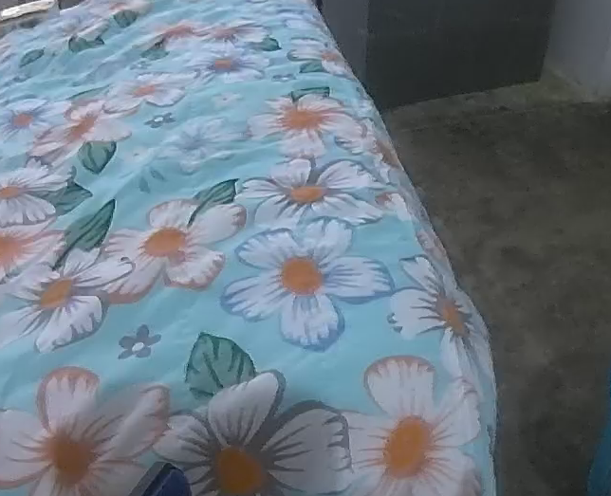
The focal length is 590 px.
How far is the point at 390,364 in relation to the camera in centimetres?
20.7

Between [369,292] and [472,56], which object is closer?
[369,292]

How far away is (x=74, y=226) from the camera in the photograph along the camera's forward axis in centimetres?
27.6

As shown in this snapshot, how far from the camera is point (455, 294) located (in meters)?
0.26

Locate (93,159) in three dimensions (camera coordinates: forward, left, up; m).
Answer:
(0.320, 0.123, 0.052)

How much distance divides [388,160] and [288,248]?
0.10 metres

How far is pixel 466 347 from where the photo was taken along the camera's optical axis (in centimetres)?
22.9

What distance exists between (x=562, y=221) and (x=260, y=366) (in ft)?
3.21

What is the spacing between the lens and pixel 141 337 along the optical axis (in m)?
0.22

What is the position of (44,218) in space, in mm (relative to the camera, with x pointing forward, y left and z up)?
(284, 137, 18)

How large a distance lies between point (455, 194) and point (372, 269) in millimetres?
914

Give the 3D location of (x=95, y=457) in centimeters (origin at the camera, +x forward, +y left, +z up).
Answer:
(18.2, 7.5, -6.8)

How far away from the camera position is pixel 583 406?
0.73 meters

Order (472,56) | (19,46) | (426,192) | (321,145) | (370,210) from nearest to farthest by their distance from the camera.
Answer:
1. (370,210)
2. (321,145)
3. (19,46)
4. (426,192)
5. (472,56)

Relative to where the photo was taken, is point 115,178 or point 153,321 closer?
point 153,321

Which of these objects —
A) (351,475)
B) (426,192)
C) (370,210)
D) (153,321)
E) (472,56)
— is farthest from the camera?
(472,56)

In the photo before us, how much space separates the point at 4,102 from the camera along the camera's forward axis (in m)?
0.41

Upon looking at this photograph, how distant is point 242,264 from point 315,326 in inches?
1.85

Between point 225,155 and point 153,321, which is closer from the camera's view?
point 153,321

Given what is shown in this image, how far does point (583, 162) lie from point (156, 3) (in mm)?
1020

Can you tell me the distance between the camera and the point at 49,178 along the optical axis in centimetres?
31.2

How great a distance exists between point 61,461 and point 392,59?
126.5 centimetres

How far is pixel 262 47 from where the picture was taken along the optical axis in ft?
1.42
